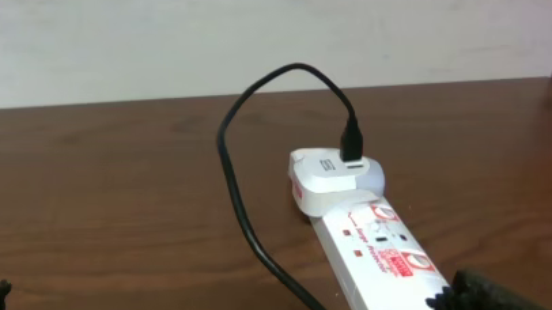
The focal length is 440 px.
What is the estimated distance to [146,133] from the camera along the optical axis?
514 mm

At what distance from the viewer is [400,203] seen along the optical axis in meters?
0.42

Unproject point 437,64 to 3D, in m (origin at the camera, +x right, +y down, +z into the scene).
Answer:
(0.231, -0.132, 0.681)

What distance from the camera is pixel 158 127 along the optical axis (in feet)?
1.74

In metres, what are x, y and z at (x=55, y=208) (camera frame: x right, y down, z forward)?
(-0.204, 0.050, 0.384)

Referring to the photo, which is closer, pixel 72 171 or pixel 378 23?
pixel 72 171

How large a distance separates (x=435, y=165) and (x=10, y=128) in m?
0.50

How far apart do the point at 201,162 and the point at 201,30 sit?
0.20 m

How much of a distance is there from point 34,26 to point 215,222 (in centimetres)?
36.2

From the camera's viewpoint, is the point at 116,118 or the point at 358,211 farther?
the point at 116,118

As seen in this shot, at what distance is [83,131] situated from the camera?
20.32 inches

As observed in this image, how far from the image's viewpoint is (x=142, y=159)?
0.46 m

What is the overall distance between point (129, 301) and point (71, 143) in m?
0.26

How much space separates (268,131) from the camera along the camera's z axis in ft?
1.75

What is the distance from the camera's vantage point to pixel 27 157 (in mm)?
460

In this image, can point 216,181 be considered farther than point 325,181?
Yes

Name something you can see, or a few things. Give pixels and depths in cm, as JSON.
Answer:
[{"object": "white adapter", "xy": [333, 177], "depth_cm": 35.8}]

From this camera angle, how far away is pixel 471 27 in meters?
0.66
